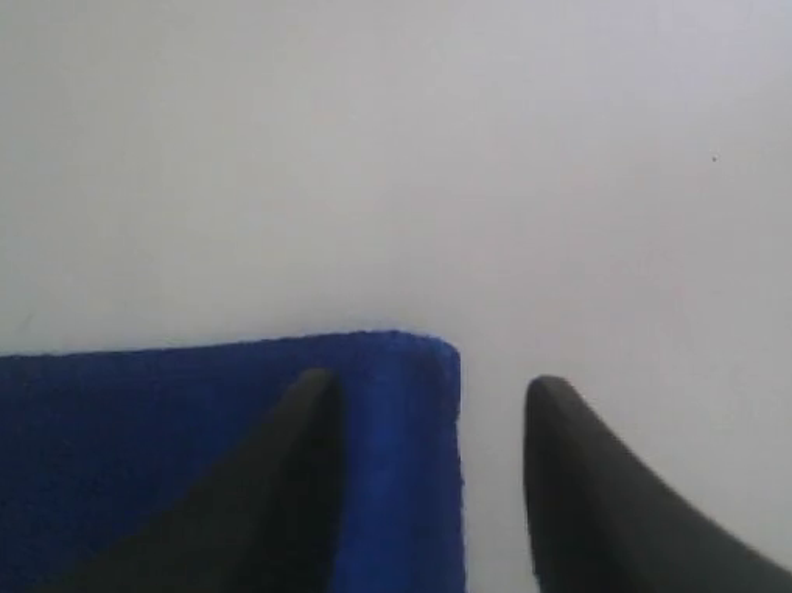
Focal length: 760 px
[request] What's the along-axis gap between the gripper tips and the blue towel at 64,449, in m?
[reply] The blue towel at 64,449 lies ahead of the gripper tips, along the gripper axis, by 0.023 m.
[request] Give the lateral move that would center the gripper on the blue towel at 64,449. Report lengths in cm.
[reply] To line the gripper up with the blue towel at 64,449, it needs to move 7.0 cm to the left.
